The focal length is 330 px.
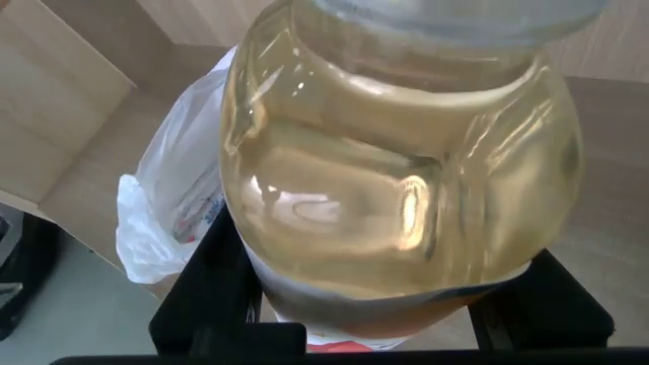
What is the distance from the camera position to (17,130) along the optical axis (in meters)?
0.615

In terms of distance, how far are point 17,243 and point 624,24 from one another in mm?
2044

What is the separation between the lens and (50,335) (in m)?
1.387

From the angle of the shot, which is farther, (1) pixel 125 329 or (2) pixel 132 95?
(1) pixel 125 329

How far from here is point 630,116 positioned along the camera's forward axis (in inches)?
15.15

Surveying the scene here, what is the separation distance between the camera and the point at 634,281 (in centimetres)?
30.7

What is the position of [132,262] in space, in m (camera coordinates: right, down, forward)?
(-0.257, 0.108, 0.441)

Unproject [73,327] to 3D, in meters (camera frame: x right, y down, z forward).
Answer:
(-1.049, 0.614, 1.373)

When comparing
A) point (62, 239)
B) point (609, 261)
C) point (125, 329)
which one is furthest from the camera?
point (62, 239)

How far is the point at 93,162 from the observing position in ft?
2.209

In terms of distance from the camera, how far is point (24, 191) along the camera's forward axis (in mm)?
649

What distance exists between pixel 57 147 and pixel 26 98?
4.10 inches

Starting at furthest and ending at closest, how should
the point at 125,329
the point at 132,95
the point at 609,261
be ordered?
the point at 125,329 → the point at 132,95 → the point at 609,261

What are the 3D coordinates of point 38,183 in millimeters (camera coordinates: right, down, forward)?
(-578, 3, 662)

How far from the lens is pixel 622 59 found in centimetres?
36.8

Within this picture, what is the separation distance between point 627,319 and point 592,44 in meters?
0.290

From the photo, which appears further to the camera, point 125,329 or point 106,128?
point 125,329

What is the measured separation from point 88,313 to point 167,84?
1207 mm

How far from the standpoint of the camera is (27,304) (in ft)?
4.998

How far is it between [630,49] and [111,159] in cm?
82.1

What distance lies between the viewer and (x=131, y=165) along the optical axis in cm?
62.7

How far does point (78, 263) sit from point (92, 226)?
4.191ft

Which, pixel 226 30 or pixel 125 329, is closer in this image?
pixel 226 30
